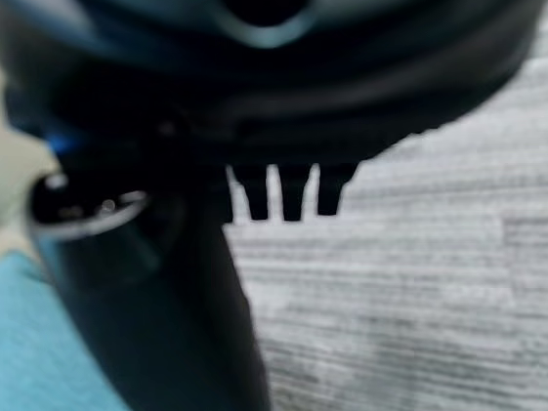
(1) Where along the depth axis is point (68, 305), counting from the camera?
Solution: ~69 millimetres
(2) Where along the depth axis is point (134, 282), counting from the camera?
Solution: ~65 millimetres
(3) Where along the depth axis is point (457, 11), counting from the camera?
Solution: ~46 millimetres
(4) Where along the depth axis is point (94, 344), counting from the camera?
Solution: ~75 millimetres
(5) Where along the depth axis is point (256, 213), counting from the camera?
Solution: ~128 millimetres
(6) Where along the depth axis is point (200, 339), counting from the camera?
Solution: ~79 millimetres
